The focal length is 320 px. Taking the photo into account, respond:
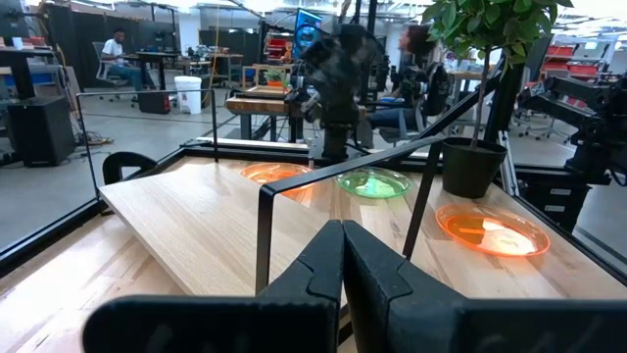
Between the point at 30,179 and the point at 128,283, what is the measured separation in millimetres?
3100

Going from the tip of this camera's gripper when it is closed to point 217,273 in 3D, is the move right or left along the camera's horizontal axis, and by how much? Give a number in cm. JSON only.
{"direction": "left", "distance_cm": 10.5}

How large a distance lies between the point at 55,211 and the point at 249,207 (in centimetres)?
239.8

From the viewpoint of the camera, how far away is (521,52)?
0.53 m

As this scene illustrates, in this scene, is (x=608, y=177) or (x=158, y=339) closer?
(x=158, y=339)

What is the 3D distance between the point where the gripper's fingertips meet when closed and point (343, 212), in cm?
43.4

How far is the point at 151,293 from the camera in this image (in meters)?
0.34

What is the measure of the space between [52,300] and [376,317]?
38.7cm

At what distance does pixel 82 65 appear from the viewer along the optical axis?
4.55 m

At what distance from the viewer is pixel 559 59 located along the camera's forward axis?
373.9cm

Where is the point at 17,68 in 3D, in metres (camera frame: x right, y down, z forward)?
(-3.047, -1.131, 3.208)

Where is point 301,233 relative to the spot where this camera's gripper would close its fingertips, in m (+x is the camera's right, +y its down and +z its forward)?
(-0.027, 0.046, 0.270)

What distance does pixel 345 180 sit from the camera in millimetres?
670

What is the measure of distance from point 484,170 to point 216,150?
1.881ft

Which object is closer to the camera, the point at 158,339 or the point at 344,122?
the point at 158,339

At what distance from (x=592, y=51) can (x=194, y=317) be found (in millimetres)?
5088

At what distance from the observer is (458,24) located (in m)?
0.52

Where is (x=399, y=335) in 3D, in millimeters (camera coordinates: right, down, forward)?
(15, 27, 55)

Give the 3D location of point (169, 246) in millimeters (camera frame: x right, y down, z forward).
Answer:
(-157, 73, 341)

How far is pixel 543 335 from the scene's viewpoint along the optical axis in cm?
3.6

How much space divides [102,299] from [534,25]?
26.58 inches

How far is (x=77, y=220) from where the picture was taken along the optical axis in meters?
0.45

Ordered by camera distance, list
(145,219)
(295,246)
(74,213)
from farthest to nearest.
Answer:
(74,213) > (145,219) > (295,246)

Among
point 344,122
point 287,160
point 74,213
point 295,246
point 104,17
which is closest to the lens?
point 295,246

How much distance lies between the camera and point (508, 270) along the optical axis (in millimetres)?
412

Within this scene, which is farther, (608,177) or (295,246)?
(608,177)

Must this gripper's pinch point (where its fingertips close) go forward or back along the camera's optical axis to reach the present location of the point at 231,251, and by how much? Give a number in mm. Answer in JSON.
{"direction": "forward", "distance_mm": 230}
